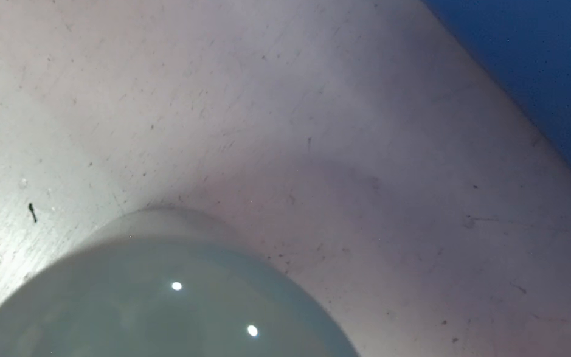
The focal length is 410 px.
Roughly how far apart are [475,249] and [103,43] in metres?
0.156

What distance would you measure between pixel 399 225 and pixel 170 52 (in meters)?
0.104

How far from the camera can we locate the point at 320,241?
16.2 centimetres

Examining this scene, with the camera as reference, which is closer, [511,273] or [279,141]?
[279,141]

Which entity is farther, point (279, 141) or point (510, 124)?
point (510, 124)

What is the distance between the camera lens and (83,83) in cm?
13.3

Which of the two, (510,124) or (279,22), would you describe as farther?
(510,124)

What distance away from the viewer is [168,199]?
0.144 meters

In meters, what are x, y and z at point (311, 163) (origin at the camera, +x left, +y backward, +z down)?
(-0.007, -0.160, -0.005)

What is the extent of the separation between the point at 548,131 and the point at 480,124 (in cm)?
2.1

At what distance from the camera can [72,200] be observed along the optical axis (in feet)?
0.438

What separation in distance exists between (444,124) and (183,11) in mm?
104

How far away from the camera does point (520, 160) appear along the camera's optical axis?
0.603ft

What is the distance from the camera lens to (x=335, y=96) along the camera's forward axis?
0.529 ft

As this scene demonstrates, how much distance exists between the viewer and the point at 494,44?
0.515ft

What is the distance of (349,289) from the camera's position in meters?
0.166

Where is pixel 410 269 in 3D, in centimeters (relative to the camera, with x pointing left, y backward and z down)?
(-4.4, -17.3, 3.2)

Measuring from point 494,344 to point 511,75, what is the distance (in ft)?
0.309

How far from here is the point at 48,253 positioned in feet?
0.432

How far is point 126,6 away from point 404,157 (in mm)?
113

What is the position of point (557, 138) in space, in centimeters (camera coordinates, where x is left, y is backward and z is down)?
(-9.1, -17.8, -1.2)
